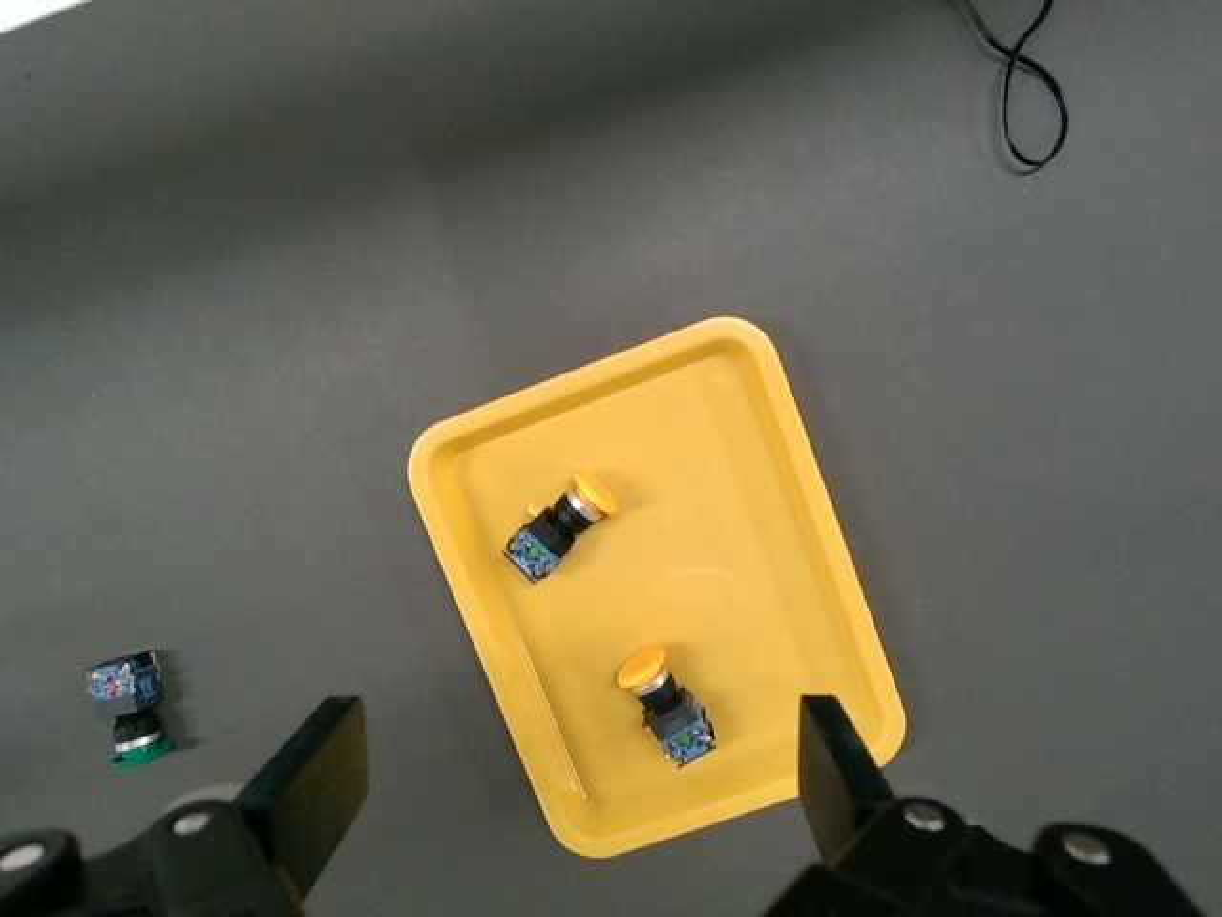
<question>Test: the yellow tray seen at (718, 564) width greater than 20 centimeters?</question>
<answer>Yes</answer>
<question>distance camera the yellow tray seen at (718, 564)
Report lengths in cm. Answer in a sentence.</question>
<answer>Its depth is about 53.4 centimeters.</answer>
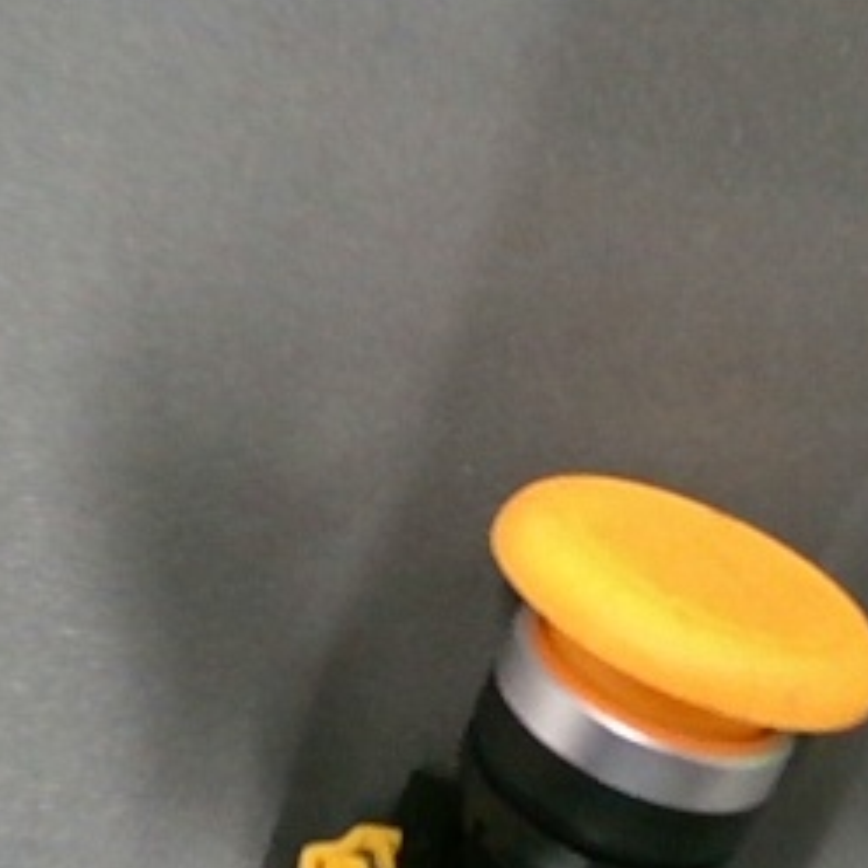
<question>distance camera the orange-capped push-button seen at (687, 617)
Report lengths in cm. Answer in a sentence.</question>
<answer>Its depth is about 12.1 centimeters.</answer>
